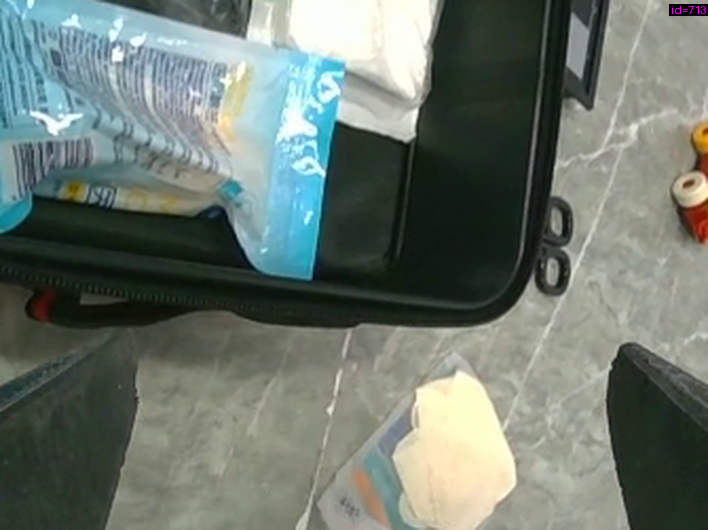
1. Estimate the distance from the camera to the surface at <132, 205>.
30.0 centimetres
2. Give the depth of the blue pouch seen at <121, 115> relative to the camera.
27.4 centimetres
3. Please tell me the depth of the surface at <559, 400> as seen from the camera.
51.7 centimetres
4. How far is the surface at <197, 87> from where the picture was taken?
31.5 centimetres
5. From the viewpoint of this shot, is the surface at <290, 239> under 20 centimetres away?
no
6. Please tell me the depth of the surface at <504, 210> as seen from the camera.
35.2 centimetres
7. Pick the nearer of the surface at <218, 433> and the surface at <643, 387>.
the surface at <643, 387>
